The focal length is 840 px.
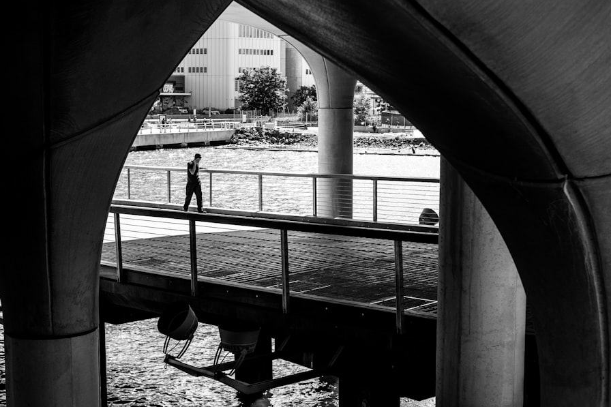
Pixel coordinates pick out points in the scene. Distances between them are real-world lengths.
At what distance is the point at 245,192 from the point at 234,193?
182 cm

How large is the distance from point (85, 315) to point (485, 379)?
3.35m

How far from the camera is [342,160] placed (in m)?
17.5

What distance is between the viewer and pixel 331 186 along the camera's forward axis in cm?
1769

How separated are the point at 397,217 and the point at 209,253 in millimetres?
9480

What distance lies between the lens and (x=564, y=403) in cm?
337

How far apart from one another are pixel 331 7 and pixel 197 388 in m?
16.5

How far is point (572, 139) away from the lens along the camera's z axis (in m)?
2.71

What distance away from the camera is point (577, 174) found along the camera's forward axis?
281 centimetres

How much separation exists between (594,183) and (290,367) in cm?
1892

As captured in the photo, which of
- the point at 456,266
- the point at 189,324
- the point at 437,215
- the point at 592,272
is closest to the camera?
the point at 592,272

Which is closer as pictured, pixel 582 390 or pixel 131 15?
pixel 582 390

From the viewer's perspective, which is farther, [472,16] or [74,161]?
[74,161]

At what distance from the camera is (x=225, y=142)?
221 feet

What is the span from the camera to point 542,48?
2509 millimetres

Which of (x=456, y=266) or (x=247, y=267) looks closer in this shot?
(x=456, y=266)

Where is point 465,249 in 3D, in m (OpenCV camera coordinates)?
(1.01, 0.29, 5.29)

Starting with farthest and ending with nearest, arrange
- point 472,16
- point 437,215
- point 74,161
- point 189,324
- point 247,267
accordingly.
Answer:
point 437,215 > point 247,267 > point 189,324 > point 74,161 > point 472,16

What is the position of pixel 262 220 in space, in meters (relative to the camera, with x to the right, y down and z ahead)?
(-0.38, 0.15, 7.46)

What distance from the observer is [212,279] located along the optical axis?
8.34 metres

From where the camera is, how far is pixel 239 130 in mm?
69561

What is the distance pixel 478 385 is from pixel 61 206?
3.39 metres

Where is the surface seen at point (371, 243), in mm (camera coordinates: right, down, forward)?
(885, 541, 11277)
